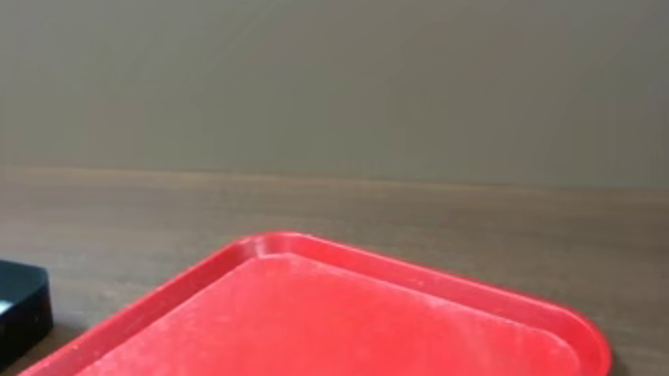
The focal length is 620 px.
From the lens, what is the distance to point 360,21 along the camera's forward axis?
0.596 m

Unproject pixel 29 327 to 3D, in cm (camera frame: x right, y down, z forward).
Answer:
(-21.1, 9.7, 41.9)

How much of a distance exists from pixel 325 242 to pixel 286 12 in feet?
0.817

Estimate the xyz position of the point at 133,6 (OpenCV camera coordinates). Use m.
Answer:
(-0.216, -0.195, 0.658)

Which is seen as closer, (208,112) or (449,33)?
(449,33)

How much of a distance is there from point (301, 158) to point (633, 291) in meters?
0.359

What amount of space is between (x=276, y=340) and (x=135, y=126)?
0.404 meters

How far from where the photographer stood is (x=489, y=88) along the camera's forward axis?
0.586 meters

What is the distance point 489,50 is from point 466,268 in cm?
21.5

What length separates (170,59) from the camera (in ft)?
2.202

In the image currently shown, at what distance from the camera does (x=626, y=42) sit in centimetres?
53.7

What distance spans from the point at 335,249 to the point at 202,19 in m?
0.302

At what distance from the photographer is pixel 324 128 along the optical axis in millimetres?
651

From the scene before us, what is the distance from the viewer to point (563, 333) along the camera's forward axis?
0.392m

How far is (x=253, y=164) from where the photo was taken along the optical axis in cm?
69.5

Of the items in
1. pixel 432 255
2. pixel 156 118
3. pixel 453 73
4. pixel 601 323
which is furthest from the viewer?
pixel 156 118

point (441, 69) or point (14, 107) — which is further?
point (14, 107)

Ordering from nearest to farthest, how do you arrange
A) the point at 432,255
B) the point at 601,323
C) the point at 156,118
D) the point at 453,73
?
the point at 601,323
the point at 432,255
the point at 453,73
the point at 156,118

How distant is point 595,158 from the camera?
1.916 ft

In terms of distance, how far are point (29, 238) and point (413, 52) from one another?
1.350 feet

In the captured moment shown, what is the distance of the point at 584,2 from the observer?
1.751ft

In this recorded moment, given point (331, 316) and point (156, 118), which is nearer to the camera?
point (331, 316)

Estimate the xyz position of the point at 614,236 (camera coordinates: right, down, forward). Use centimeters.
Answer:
(22.9, 4.0, 50.8)
